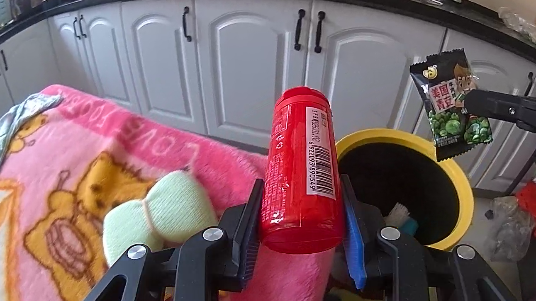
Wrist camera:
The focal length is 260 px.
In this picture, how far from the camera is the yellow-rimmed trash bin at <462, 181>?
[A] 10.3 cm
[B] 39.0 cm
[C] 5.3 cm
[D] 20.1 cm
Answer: [B] 39.0 cm
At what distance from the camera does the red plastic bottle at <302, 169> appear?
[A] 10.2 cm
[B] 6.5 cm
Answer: [A] 10.2 cm
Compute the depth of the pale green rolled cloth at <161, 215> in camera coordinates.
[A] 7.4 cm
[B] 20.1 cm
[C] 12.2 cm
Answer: [B] 20.1 cm
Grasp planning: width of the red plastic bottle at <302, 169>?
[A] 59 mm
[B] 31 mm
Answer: [B] 31 mm
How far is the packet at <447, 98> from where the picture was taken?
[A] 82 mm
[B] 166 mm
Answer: [B] 166 mm
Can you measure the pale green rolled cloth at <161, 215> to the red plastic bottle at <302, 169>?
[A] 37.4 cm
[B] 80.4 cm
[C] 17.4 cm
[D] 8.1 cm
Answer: [C] 17.4 cm
